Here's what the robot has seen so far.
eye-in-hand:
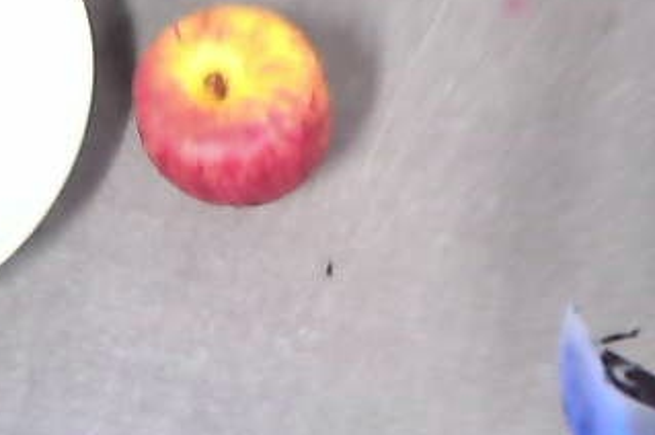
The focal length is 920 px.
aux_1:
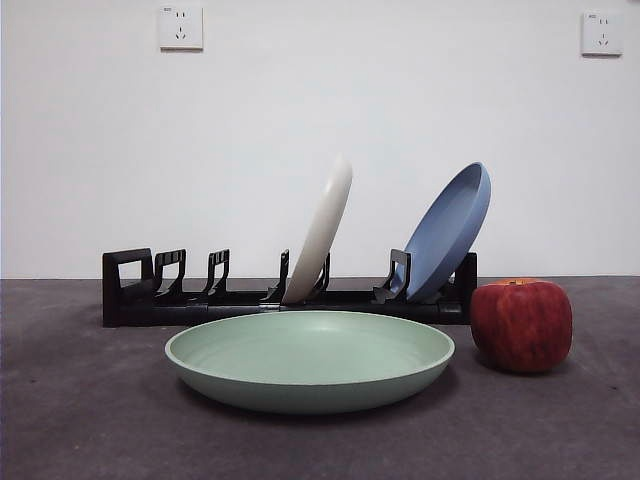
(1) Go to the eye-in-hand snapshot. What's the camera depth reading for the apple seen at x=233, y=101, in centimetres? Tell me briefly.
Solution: Approximately 31.6 centimeters.
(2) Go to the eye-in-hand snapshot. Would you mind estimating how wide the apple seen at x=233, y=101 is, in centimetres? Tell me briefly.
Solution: Around 6.9 centimeters, I'd say.
